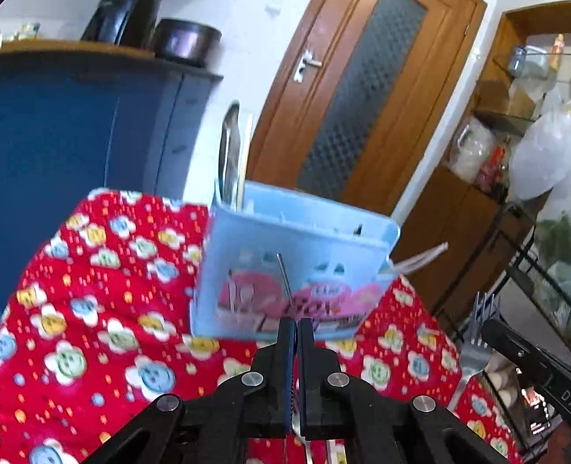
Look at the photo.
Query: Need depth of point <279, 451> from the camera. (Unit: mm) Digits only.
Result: 157
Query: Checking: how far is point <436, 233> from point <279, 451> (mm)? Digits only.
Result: 1127
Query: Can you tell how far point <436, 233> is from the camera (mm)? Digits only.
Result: 1055
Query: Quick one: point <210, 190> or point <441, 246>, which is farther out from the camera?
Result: point <210, 190>
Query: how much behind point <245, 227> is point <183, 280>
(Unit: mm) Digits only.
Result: 113
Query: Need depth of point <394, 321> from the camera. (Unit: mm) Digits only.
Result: 358
